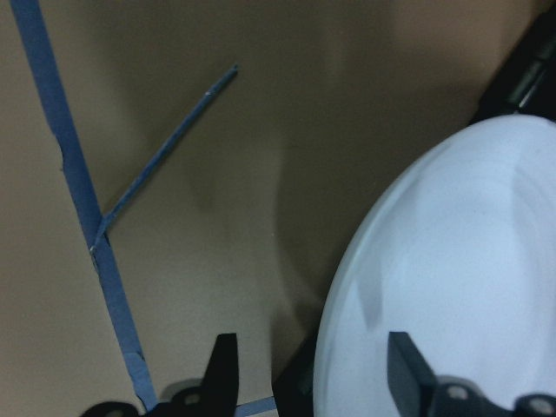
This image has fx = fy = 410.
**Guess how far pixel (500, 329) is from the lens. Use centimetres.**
22.1

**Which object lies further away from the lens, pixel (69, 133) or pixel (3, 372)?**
pixel (3, 372)

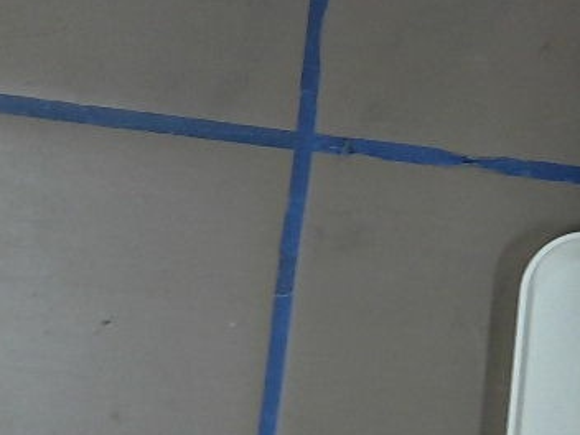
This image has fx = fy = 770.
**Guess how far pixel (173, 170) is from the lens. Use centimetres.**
42.1

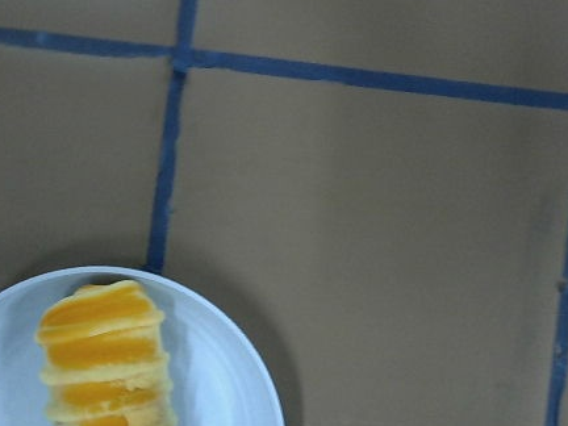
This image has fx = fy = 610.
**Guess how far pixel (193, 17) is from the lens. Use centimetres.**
34.5

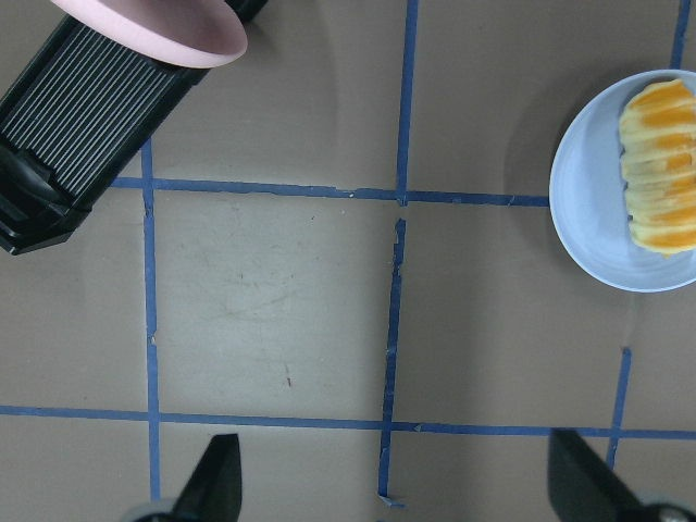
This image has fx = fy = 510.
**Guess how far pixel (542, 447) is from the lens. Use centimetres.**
54.2

